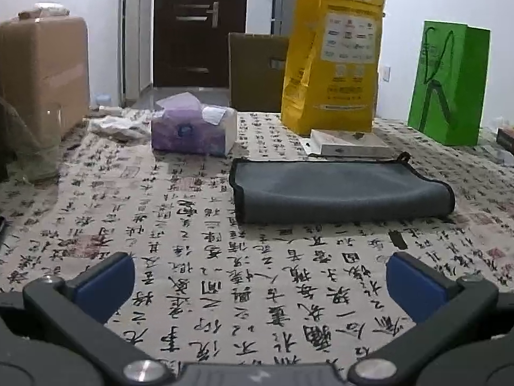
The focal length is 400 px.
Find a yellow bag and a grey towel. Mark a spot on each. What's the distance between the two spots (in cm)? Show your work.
Yellow bag: at (335, 38), depth ≈ 72.0 cm
Grey towel: at (270, 191), depth ≈ 49.2 cm
Difference in the image plane ≈ 29.8 cm
Depth difference = 72.0 − 49.2 = 22.8 cm
Distance = √(difference in the image plane² + depth difference²) = √(29.8² + 22.8²) = 37.5 cm
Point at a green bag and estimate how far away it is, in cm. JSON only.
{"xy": [447, 100], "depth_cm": 79.1}
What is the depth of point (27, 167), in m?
0.514
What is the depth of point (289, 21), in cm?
320.3
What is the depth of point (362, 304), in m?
0.326
